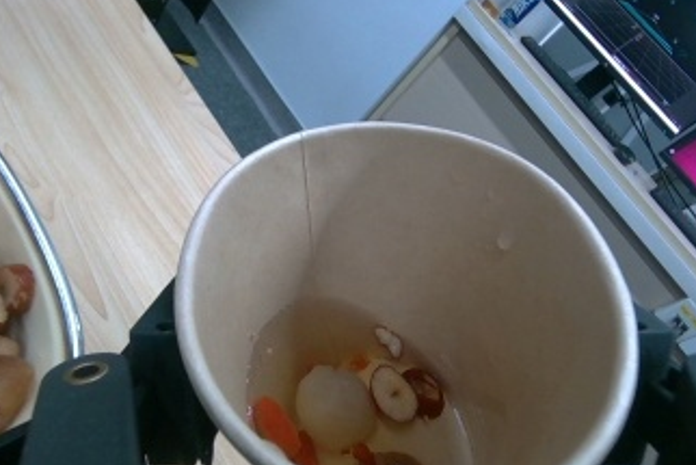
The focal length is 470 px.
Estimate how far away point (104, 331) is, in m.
0.267
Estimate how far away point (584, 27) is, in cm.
142.9
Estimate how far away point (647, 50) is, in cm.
135.9
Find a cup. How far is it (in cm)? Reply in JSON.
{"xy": [405, 314], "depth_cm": 13.0}
